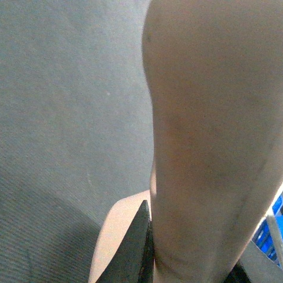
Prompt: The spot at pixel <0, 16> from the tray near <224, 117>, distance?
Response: around 0.236 m

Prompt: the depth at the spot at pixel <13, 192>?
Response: around 0.165 m

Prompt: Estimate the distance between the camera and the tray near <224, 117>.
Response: around 0.043 m

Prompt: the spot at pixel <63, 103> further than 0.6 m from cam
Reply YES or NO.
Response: NO

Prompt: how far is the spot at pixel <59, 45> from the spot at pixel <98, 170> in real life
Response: around 0.147 m

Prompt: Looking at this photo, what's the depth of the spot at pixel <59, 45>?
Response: around 0.269 m

